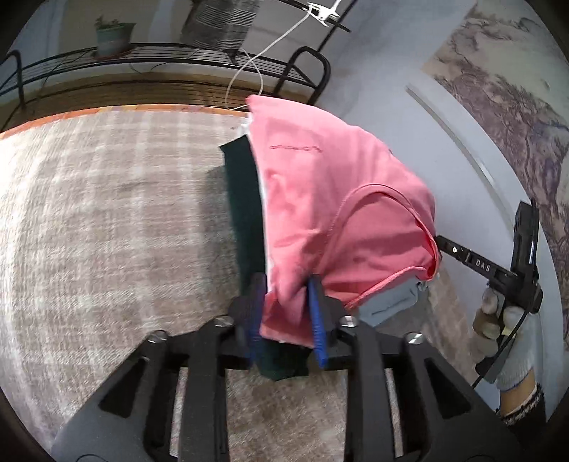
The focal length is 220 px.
Tell me which of the spot at 363,68 and the beige checked rug @ 106,213 is more distant from the lens.
Answer:
the spot at 363,68
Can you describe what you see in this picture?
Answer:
Folded pink, dark green and pale cloths lie on a beige checked surface in front of my black gripper, with a black metal rack behind them and a gloved hand beside a black device on the right.
Distance between the dark green cloth @ 244,198 and the beige checked rug @ 106,213 please
Don't use digits.
Answer:
twelve centimetres
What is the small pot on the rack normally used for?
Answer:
Holding a plant.
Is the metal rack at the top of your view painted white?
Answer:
No, it's black.
